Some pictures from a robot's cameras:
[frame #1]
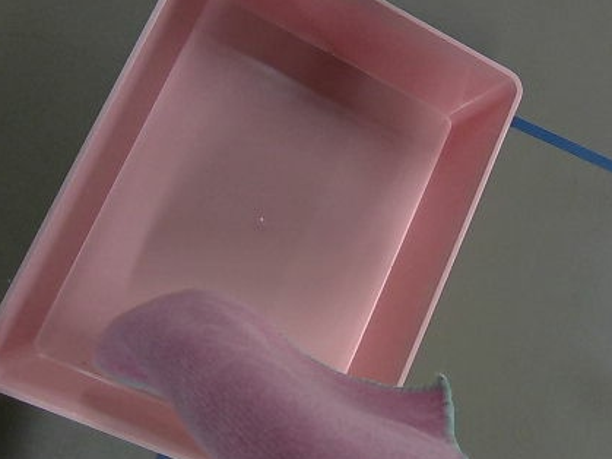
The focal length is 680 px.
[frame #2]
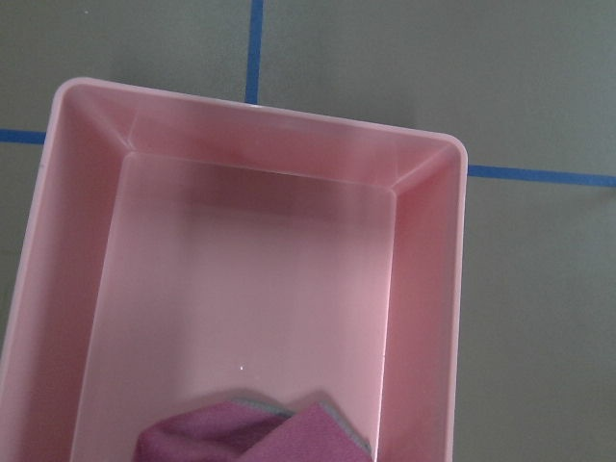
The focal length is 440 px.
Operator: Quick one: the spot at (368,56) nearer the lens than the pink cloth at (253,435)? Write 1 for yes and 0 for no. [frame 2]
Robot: 0
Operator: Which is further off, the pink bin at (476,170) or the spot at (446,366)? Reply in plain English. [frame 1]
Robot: The spot at (446,366) is deeper.
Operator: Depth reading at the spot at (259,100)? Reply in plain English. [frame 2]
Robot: Close to 37.0 cm.
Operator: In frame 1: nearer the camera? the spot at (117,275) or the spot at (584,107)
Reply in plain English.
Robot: The nearer one is the spot at (117,275).
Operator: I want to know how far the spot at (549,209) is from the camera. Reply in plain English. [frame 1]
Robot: Estimated at 57.8 cm.
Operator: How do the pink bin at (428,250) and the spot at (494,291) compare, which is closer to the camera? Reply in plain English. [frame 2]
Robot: The pink bin at (428,250), I think.
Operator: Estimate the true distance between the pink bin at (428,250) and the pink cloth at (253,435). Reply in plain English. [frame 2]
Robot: 18.7 cm or so.
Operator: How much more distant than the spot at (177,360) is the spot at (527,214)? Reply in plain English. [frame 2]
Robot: Estimated 5.5 cm.
